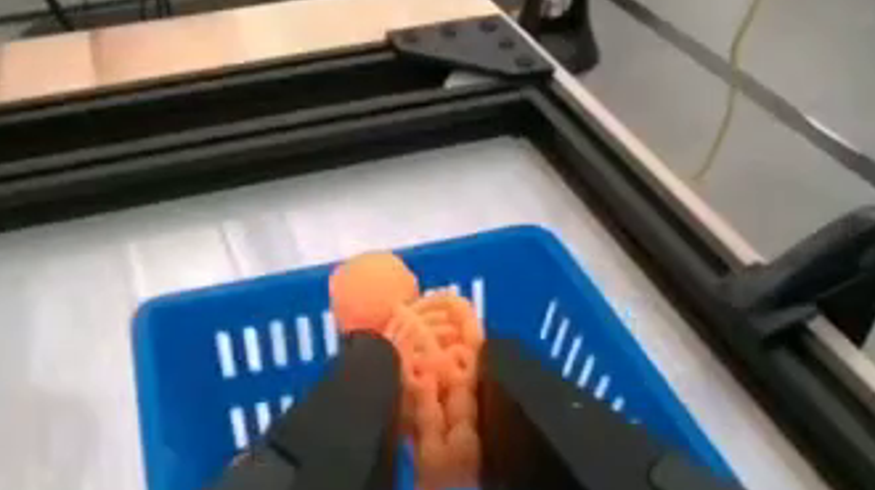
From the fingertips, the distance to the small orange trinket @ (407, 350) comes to 7 millimetres.
